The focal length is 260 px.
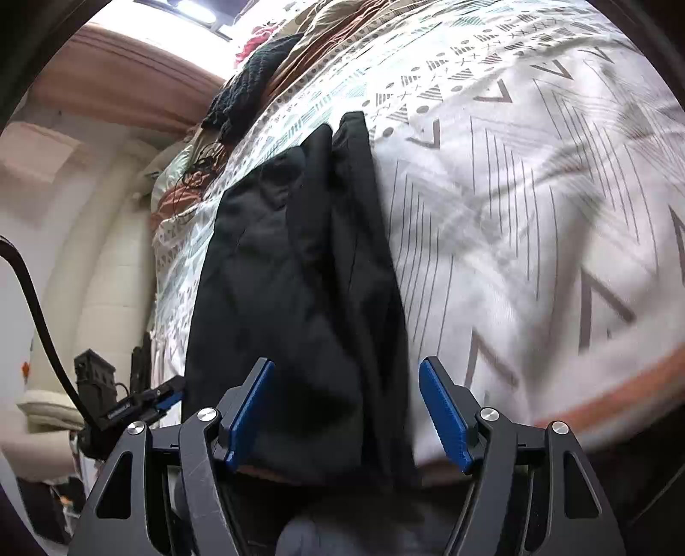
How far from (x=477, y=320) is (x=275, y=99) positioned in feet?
2.514

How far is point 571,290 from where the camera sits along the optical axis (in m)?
0.091

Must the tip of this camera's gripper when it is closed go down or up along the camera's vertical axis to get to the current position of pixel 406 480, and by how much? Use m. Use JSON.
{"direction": "down", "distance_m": 0.072}

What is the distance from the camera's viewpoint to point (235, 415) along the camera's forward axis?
0.075 meters

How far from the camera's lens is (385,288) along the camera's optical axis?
0.528ft

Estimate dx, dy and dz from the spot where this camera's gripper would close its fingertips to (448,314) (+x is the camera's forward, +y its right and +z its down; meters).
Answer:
(0.013, 0.058, -0.024)

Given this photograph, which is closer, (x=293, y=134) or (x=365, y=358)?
(x=365, y=358)

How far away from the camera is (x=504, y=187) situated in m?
0.130

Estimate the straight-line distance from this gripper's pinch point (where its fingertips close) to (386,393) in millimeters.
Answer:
34

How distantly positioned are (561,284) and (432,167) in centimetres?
12.8

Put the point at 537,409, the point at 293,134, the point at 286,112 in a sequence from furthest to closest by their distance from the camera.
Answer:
1. the point at 286,112
2. the point at 293,134
3. the point at 537,409

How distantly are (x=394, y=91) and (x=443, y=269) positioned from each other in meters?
0.255

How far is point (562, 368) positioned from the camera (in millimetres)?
86

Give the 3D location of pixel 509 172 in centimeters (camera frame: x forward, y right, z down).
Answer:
(12.9, 10.3, -7.6)

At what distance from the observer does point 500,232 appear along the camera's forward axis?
12.8 cm

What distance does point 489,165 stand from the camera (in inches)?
5.55

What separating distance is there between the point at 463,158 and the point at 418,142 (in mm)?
54

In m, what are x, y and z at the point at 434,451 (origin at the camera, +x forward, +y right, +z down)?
(0.118, 0.049, 0.086)

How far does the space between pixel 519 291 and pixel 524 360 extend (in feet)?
0.114

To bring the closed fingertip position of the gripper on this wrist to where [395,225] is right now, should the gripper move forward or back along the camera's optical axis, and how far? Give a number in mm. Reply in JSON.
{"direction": "forward", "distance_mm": 60}

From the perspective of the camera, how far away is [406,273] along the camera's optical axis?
0.171 meters

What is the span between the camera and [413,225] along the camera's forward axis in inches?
7.00

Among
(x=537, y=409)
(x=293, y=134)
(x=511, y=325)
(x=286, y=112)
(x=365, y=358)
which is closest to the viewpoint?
(x=537, y=409)

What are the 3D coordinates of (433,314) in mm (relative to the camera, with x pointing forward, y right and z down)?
(150, 52, 13)

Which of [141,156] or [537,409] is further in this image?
[141,156]

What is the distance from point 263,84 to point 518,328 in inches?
38.58

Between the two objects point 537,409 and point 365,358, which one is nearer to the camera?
point 537,409
